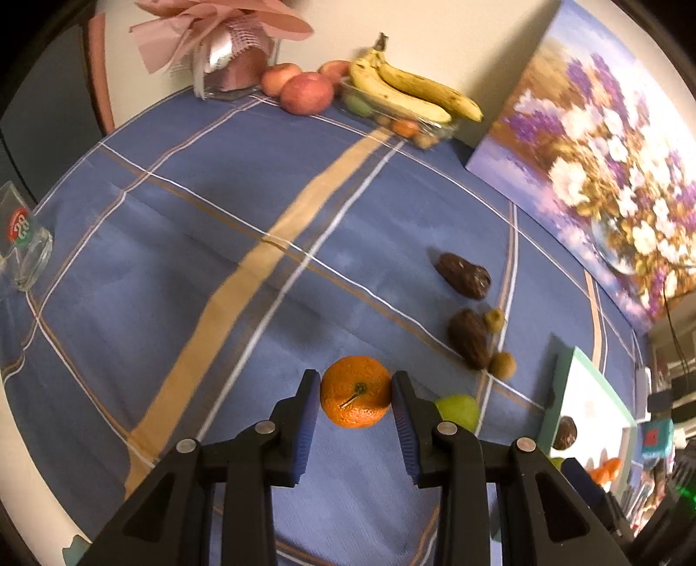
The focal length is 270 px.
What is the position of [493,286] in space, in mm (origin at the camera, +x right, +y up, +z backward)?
(153, 21, -259)

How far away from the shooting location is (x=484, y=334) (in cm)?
20.8

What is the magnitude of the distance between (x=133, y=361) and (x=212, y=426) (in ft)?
0.273

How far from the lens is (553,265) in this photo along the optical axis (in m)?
0.311

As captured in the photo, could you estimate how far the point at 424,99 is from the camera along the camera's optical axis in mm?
296

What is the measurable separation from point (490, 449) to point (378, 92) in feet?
1.327

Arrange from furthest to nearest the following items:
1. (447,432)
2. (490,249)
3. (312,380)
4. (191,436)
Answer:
(490,249) → (191,436) → (312,380) → (447,432)

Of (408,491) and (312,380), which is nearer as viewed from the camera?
(312,380)

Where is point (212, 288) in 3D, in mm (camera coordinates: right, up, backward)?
(-110, 14, -191)

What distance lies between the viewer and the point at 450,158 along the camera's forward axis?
346 mm

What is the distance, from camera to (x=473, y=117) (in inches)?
11.14

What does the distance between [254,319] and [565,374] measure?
31.1 centimetres

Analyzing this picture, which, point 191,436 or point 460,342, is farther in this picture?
point 460,342

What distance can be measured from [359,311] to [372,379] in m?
0.101

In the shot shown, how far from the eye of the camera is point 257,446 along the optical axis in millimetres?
67

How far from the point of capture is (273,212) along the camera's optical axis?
0.231 meters

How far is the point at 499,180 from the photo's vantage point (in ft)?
1.092

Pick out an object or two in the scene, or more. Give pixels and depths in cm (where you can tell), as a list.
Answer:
- glass (24, 248)
- flower painting (610, 175)
- orange tangerine (356, 396): 11.3 cm
- pink gift bouquet (226, 38)
